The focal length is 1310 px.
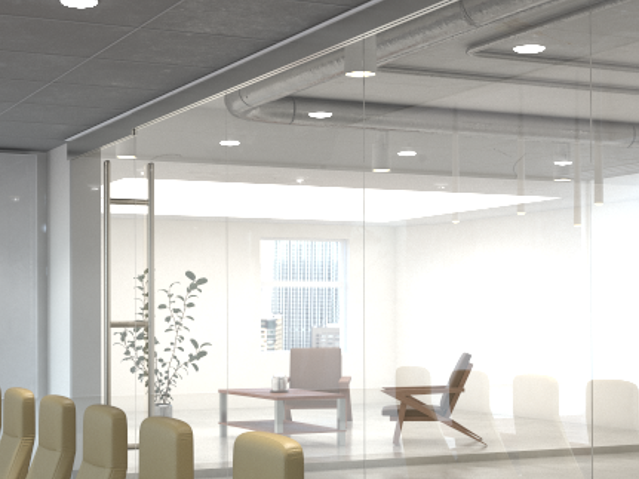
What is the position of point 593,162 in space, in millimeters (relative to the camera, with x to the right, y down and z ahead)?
(1139, -318, 5495)

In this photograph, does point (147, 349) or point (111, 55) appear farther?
point (147, 349)

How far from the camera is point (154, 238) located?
10.4 metres

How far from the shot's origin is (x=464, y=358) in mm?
6334

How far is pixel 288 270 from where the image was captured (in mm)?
8167

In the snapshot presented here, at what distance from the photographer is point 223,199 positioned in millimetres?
9159

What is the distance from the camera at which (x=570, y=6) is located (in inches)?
223

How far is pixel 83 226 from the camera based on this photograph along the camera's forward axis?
12.2m

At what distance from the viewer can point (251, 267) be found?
8.70 meters

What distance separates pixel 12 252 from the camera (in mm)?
13221

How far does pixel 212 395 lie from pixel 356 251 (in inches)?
93.2

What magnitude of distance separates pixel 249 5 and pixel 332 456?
259 cm

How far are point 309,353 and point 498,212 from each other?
2141 mm

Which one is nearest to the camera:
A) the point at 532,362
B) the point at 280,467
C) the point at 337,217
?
the point at 280,467

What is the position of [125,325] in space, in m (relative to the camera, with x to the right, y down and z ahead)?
(-1.63, 0.72, 11.01)

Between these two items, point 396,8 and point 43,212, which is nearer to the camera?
point 396,8

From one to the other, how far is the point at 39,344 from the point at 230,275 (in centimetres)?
510

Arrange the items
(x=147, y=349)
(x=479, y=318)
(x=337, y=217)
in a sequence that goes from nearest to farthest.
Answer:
1. (x=479, y=318)
2. (x=337, y=217)
3. (x=147, y=349)

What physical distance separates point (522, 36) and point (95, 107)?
18.1 feet

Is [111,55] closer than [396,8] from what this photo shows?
No

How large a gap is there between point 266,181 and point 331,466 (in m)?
1.97

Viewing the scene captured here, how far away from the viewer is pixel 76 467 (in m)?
12.4

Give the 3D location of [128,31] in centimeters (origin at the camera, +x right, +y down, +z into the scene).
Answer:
(-115, -124, 795)
